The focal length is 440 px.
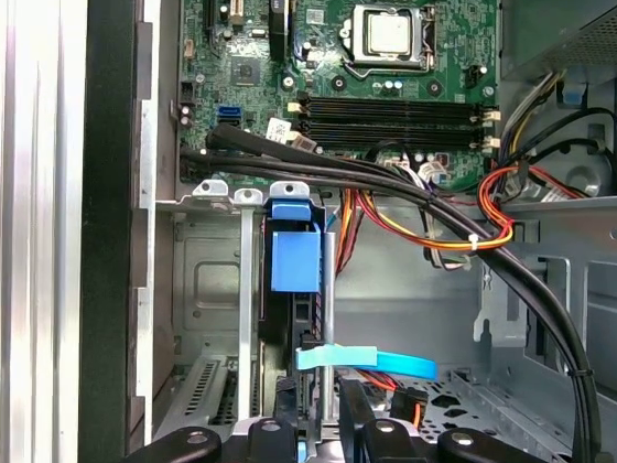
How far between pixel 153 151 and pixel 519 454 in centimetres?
15.7

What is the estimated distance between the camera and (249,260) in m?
0.191

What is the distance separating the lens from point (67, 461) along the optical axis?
1.110 ft

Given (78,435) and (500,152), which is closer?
(78,435)

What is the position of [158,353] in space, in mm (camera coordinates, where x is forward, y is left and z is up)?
(270, 94, -76)

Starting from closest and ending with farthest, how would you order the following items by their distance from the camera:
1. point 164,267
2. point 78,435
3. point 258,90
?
point 78,435, point 164,267, point 258,90

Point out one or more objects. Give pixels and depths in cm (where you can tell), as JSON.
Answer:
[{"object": "blue cable", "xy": [366, 362]}, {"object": "disk", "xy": [292, 331], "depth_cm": 19.4}]

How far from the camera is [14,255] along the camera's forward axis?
1.076 ft

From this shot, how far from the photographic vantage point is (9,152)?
0.327 meters

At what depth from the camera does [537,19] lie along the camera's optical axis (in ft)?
1.009

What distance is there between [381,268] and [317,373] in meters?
0.165

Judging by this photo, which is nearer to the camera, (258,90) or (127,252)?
(127,252)

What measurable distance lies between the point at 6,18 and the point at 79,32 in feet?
0.187

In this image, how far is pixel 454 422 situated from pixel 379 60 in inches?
10.19

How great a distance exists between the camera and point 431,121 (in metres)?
0.335

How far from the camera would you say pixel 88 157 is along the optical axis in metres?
0.165

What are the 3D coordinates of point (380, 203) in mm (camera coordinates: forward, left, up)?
(349, -57, 22)

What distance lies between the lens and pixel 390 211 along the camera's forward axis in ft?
1.151
